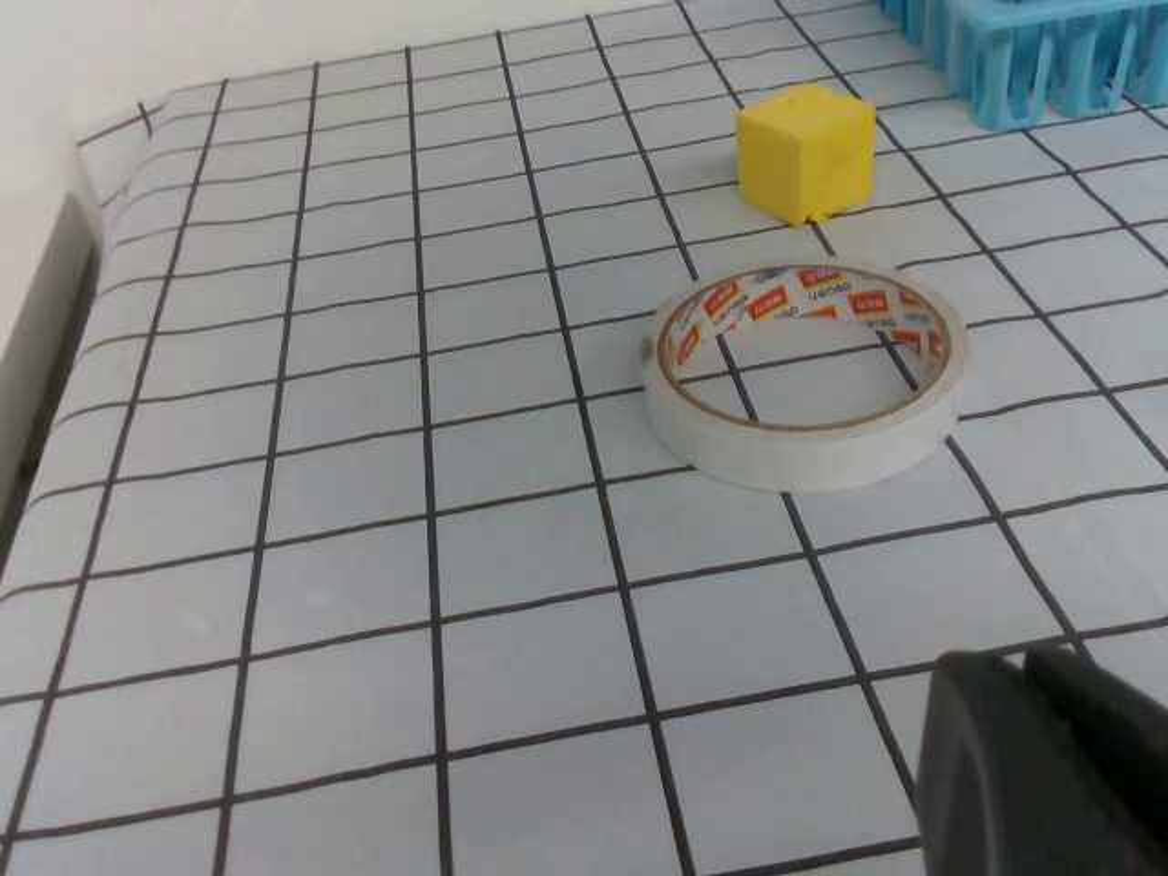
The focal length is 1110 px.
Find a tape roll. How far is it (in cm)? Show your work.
Position in the image: (858, 451)
Endpoints: (647, 395), (968, 355)
Size in pixels = √((968 - 647)² + (395 - 355)²) = 323 px
Physical size ≈ 9.3 cm
Distance = focal length · physical size / size in pixels = 1110 · 9.3 / 323 = 32.0 cm
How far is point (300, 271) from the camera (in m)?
0.45
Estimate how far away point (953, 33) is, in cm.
47.0
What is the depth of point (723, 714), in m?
0.26
